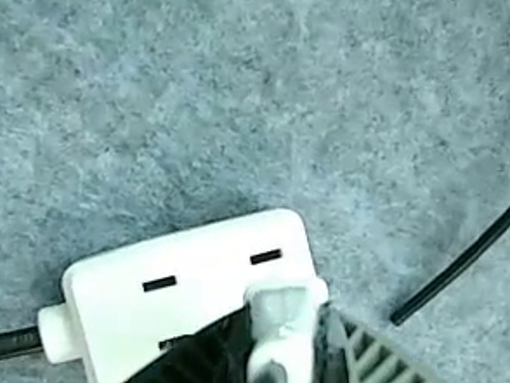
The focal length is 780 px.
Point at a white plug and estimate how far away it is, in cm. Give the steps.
Pixel: (136, 297)
Endpoints: (45, 353), (297, 214)
Size in the image = √((297 - 45)² + (353 - 214)²) = 288 px
Physical size ≈ 5.8 cm
Depth = focal length · physical size / size in the image = 780 · 5.8 / 288 = 15.7 cm
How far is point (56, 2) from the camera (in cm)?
15.1
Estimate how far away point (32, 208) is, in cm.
16.1
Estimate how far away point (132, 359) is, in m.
0.153
